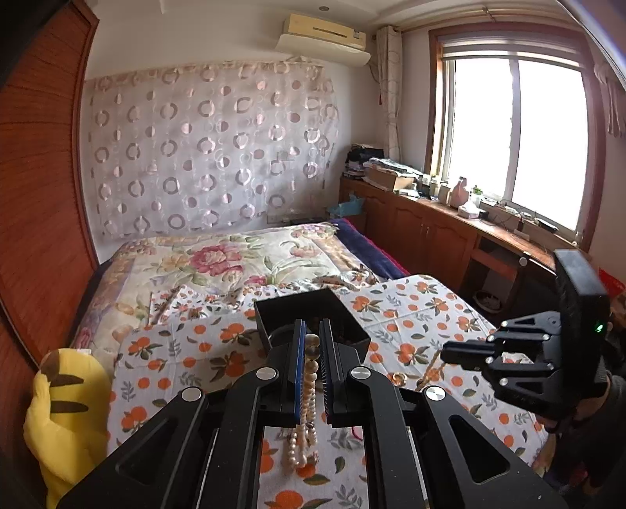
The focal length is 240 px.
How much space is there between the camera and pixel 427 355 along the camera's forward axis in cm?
33.8

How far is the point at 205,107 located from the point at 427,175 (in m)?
1.911

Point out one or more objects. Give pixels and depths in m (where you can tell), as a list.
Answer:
- pearl necklace (308, 396)
- floral quilt (234, 259): 1.129 m
- small gold ring (398, 378)
- yellow plush toy (66, 415)
- orange-print cloth (411, 313): 0.430 m

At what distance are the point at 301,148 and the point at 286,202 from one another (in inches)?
20.41

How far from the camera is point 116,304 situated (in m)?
0.647

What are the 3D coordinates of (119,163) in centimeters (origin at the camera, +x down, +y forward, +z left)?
(-84.1, 135.7, 157.6)

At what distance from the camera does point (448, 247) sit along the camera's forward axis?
1370 millimetres

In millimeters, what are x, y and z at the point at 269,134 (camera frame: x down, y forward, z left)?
(-1134, 1827, 374)

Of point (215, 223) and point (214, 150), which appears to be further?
point (215, 223)

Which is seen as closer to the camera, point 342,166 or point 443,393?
point 443,393

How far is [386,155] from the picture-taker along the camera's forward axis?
203.7cm

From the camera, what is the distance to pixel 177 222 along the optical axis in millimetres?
1830

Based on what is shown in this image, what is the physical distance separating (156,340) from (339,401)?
37.9 centimetres

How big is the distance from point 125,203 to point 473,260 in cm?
263.1

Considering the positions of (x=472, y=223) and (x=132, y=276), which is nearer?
(x=132, y=276)

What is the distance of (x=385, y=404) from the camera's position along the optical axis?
2.44 inches

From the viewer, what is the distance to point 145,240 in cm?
116.8

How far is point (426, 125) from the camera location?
5.491 ft
